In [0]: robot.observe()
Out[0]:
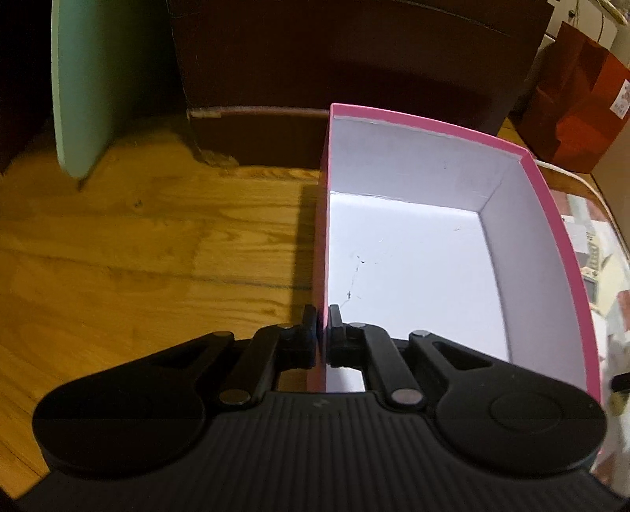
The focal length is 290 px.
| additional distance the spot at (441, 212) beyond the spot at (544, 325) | 11 centimetres |
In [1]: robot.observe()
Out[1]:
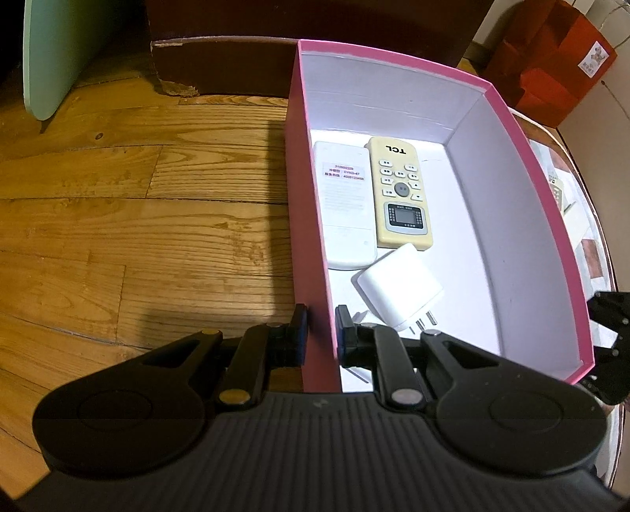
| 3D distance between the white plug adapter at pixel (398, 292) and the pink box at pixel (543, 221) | 14 centimetres |
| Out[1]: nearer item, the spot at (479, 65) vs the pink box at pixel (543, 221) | the pink box at pixel (543, 221) |
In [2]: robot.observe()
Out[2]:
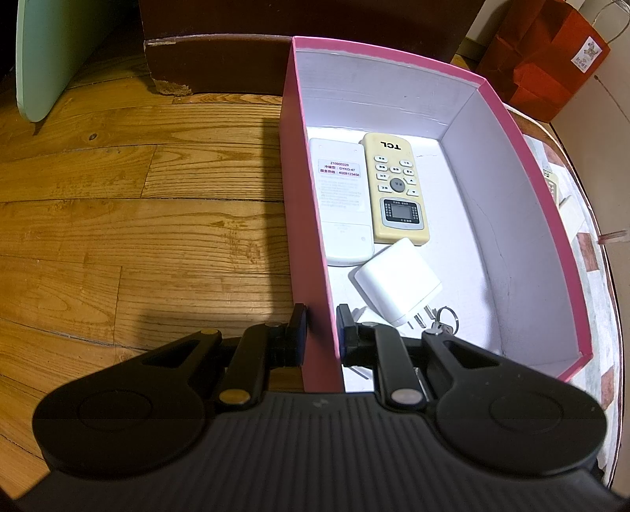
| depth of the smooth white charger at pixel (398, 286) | 21 centimetres |
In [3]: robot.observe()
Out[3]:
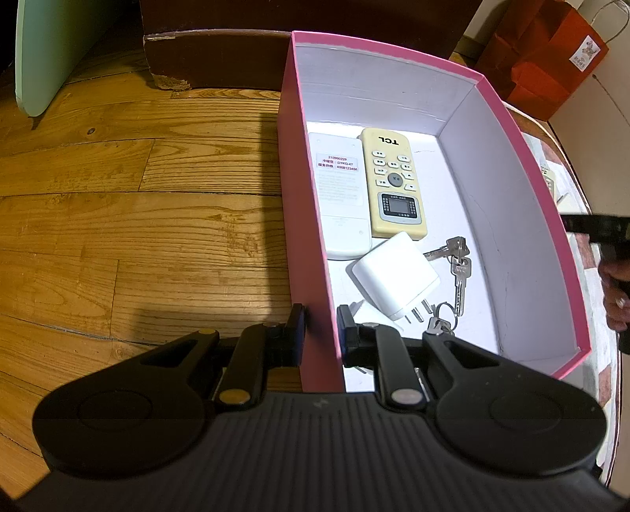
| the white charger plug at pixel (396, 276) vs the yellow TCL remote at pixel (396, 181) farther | the yellow TCL remote |
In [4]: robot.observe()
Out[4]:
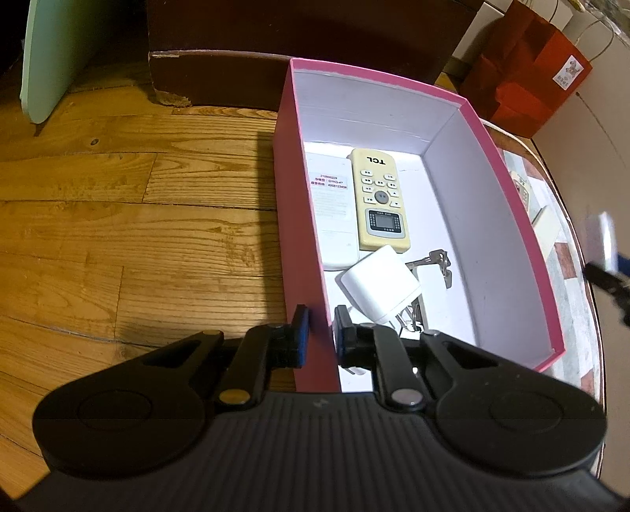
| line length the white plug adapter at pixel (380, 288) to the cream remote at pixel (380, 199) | 10 centimetres |
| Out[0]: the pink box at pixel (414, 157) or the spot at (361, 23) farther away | the pink box at pixel (414, 157) |
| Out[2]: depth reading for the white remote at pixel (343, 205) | 25 centimetres |
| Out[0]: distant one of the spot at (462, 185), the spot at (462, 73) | the spot at (462, 185) |
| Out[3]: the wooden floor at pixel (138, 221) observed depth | 23 centimetres |
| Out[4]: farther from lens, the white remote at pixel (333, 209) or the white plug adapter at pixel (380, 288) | the white remote |
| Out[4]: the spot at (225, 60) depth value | 27 centimetres |
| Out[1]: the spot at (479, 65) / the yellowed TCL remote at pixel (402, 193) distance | 49 centimetres |
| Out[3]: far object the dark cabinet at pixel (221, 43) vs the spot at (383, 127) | the spot at (383, 127) |
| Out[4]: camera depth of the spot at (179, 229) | 25 centimetres |
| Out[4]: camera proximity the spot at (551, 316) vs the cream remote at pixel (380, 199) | the spot at (551, 316) |
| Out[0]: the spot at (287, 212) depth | 31 centimetres |
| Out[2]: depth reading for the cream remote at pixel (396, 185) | 26 centimetres |
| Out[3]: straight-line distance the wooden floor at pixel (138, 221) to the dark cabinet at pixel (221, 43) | 20 centimetres |
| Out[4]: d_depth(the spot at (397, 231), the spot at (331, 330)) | 15 centimetres |
